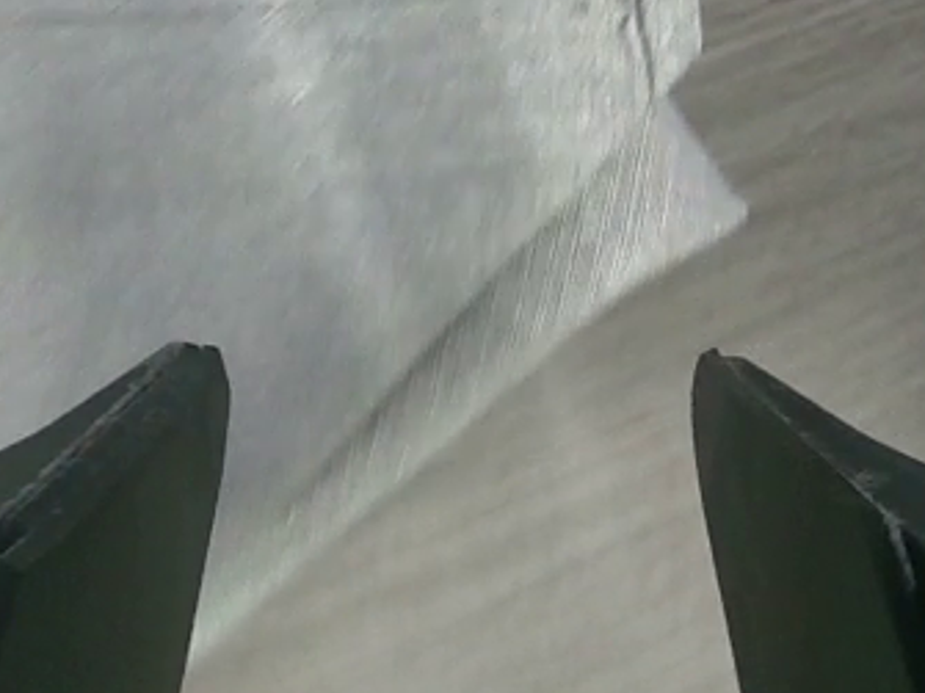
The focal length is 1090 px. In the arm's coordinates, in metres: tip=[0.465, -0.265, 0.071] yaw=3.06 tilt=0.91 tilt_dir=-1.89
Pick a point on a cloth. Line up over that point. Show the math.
Cloth: at (67, 17)
Where the gripper would land: (386, 344)
Error right in the picture ≈ -0.054 m
Error up in the picture ≈ 0.055 m
Picture right, in the arm's axes = (cos(yaw), sin(yaw)) = (cos(3.06), sin(3.06)) = (-0.997, 0.082)
Picture up, in the arm's axes = (-sin(yaw), cos(yaw)) = (-0.082, -0.997)
Move = error right × picture right + error up × picture up = -0.054 × (-0.997, 0.082) + 0.055 × (-0.082, -0.997) = (0.049, -0.059) m
Goal = tip + move = (0.465, -0.265) + (0.049, -0.059) = (0.514, -0.324) m
Distance to move = √(0.049² + (-0.059)²) = 0.077 m
Lined up to begin with (within 0.02 m)? 0.077 ≥ 0.02, so no
